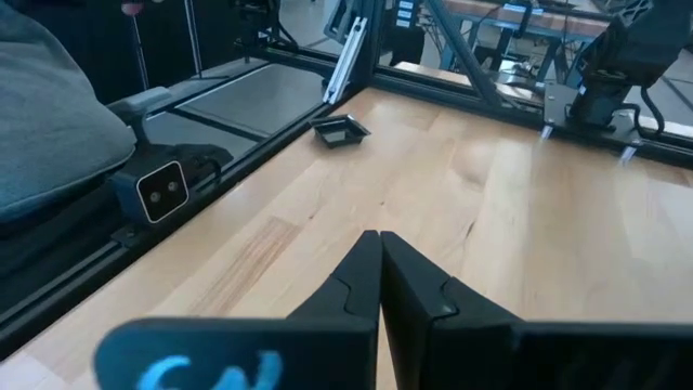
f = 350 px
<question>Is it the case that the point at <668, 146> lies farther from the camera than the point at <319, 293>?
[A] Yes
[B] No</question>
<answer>[A] Yes</answer>
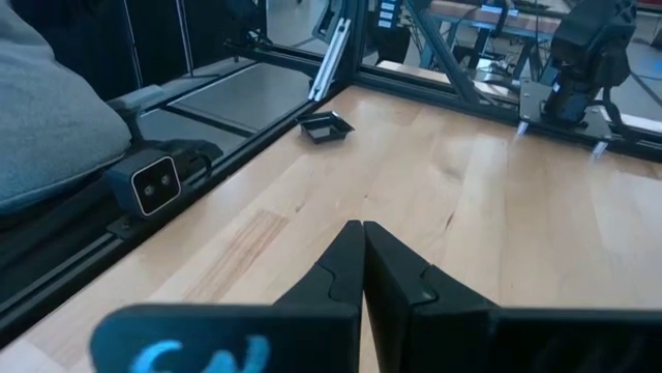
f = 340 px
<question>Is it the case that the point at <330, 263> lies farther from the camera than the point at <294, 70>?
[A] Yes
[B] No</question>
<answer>[B] No</answer>
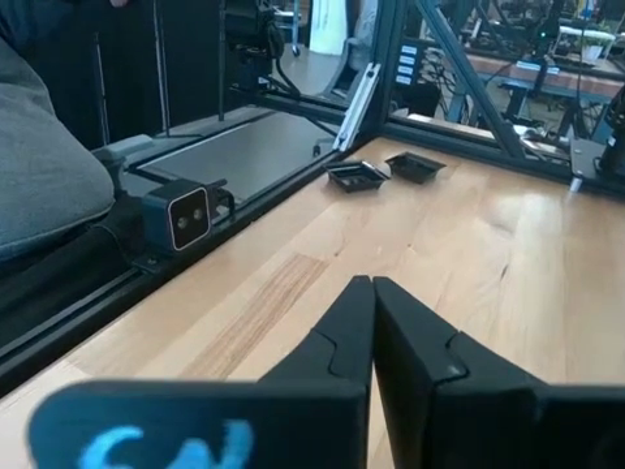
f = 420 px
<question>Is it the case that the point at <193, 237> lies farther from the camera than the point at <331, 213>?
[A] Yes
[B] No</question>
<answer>[B] No</answer>
